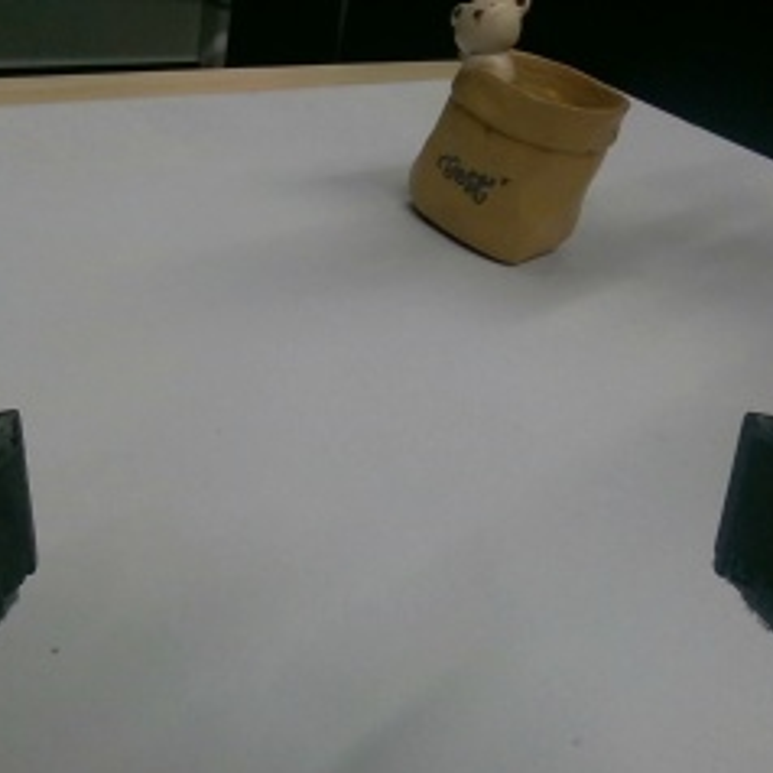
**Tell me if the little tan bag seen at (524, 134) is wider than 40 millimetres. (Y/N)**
Y

